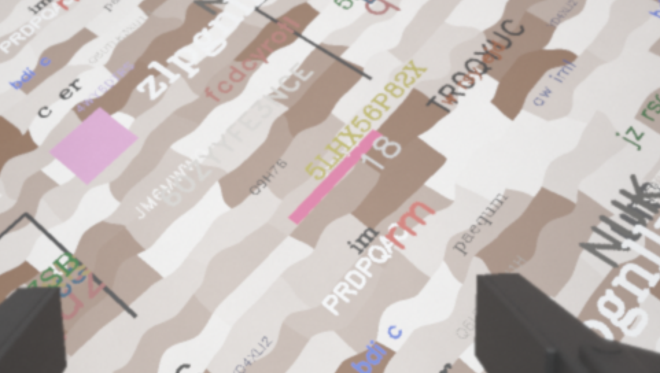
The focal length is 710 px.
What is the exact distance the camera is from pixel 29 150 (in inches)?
15.55

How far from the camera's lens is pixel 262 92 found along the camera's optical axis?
1.344 ft

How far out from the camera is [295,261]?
0.36 metres

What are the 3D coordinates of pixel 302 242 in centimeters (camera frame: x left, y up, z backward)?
(1.5, -2.8, -36.2)

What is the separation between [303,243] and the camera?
0.36 m

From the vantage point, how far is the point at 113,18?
443 millimetres

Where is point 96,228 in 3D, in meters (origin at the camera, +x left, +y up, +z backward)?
(0.124, -0.022, -0.369)

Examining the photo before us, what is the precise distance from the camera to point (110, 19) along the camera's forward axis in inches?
17.42

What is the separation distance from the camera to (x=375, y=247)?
0.36m

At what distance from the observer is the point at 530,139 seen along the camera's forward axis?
0.39m

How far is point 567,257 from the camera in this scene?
35.5cm
